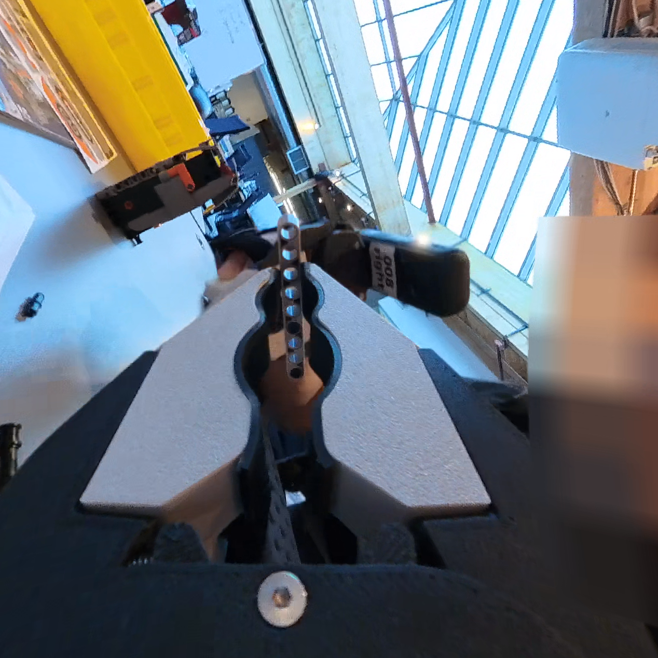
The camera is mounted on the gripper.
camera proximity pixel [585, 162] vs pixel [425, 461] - pixel [425, 461]
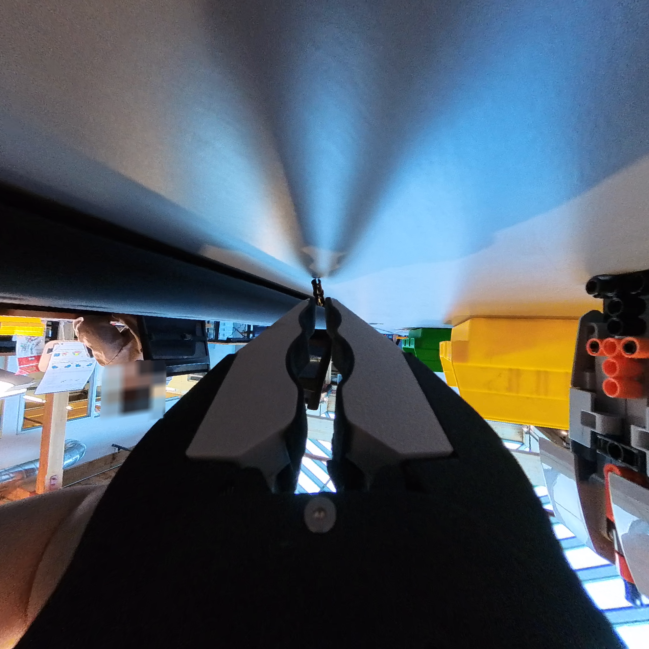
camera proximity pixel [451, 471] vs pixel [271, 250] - pixel [451, 471]
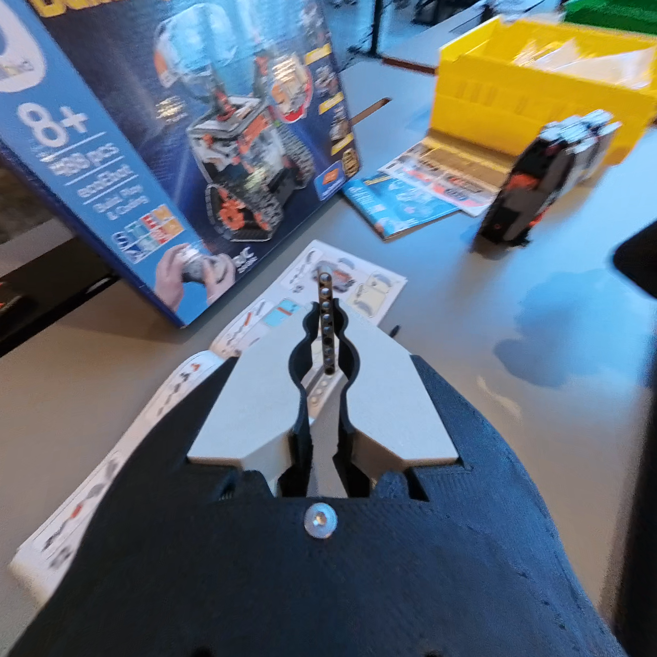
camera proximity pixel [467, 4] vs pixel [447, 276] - pixel [447, 276]
